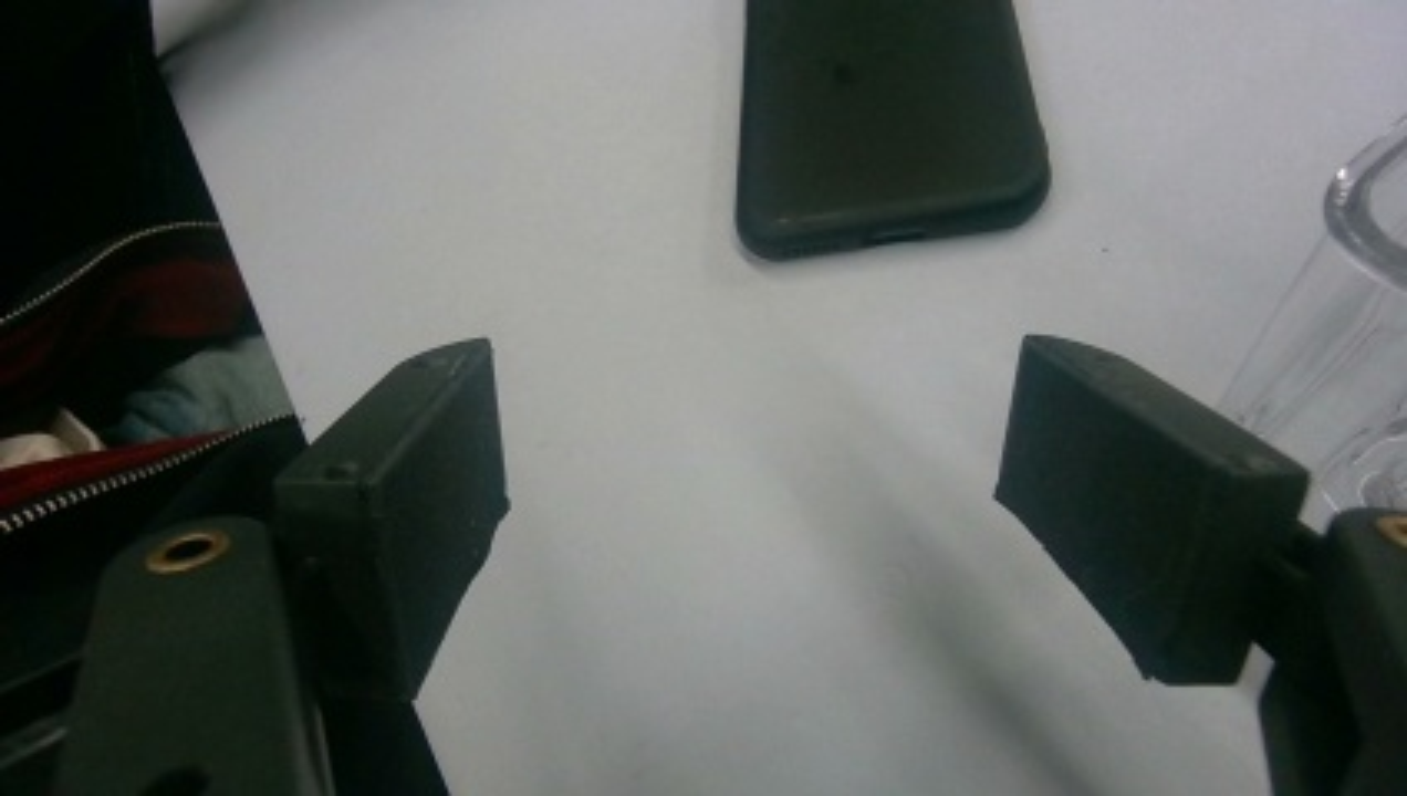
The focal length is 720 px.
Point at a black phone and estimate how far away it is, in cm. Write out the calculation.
Pixel: (890, 154)
Endpoints: (741, 129), (1040, 129)
Size in pixels = 1040 - 741 = 299 px
True size ≈ 7.8 cm
Distance = focal length × true size / size in pixels = 720 × 7.8 / 299 = 18.8 cm
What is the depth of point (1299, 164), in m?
0.16
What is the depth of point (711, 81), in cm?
23.3
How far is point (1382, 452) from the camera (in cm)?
12.7
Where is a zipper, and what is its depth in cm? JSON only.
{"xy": [74, 495], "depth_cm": 21.6}
